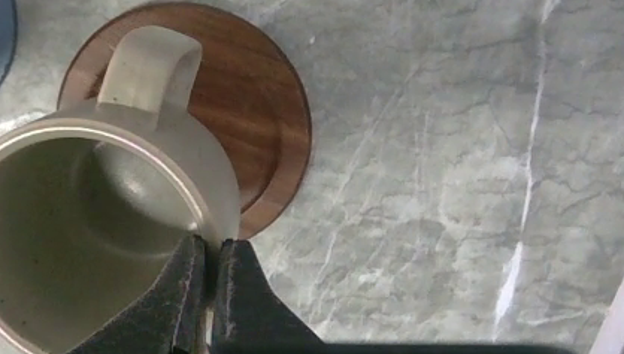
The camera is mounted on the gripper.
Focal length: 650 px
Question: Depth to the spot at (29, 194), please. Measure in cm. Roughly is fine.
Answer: roughly 16 cm

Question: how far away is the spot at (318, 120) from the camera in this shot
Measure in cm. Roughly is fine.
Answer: roughly 23 cm

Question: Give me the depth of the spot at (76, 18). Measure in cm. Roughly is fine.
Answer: roughly 22 cm

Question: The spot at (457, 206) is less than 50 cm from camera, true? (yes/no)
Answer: yes

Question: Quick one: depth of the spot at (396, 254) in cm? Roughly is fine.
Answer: roughly 24 cm

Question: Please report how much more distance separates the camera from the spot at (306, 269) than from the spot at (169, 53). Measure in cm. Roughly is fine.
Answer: roughly 10 cm

